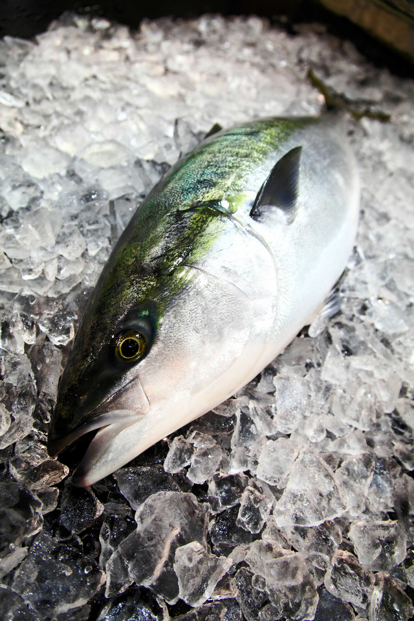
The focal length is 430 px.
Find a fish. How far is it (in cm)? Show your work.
Location: (207, 286)
Edge pixels: (73, 482), (339, 120)
Size in the image = √((339 − 73)² + (482 − 120)²) = 449 px
True size ≈ 30.6 cm
Depth = focal length × true size / size in the image = 430 × 30.6 / 449 = 29.3 cm
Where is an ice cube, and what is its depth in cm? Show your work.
Location: (160, 541)
Edge pixels: (127, 585), (189, 494)
Size in the image = √((189 − 127)² + (585 − 494)²) = 110 px
True size ≈ 7.1 cm
Depth = focal length × true size / size in the image = 430 × 7.1 / 110 = 27.8 cm
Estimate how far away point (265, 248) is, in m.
0.30
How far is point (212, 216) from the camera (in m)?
0.30
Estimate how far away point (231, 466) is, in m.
0.31
